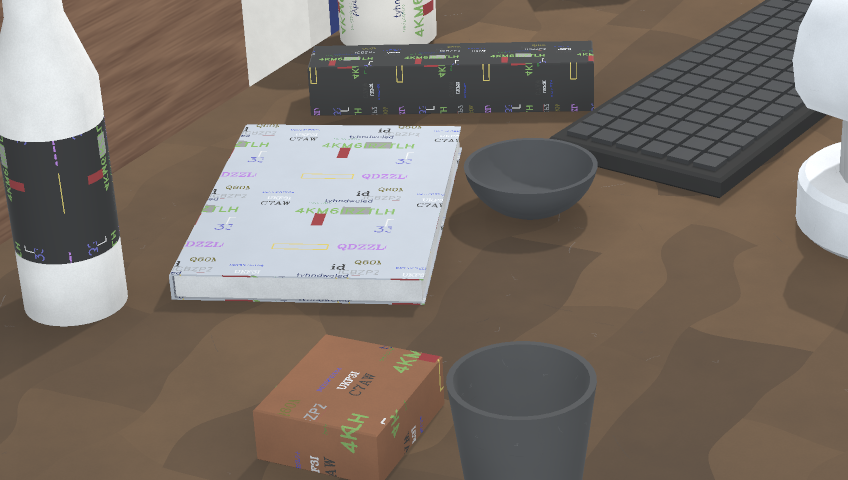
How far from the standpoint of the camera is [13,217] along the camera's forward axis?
1.006 meters

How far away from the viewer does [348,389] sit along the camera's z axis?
89.4 centimetres

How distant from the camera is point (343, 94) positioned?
127.3 centimetres

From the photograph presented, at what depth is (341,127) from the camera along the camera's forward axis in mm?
1220

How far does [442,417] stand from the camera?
3.027 feet

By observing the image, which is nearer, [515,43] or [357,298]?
[357,298]

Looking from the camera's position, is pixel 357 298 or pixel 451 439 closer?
pixel 451 439

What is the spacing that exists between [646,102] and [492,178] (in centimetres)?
15.0

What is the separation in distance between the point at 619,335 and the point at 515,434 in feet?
0.749

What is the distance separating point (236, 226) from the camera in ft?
3.581

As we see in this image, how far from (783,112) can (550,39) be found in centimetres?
24.7

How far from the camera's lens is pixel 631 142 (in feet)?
3.863

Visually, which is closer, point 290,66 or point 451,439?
point 451,439

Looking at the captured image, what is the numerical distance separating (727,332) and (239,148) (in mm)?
374

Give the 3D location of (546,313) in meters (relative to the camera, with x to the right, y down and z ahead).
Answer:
(0.069, 0.042, 1.014)

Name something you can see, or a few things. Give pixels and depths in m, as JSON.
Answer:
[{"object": "keyboard", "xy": [707, 107], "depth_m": 1.224}, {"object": "box", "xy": [451, 78], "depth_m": 1.263}]

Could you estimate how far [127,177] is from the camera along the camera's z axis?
1.202 metres

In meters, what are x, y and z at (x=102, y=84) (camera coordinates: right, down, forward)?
(-0.311, -0.150, 1.734)
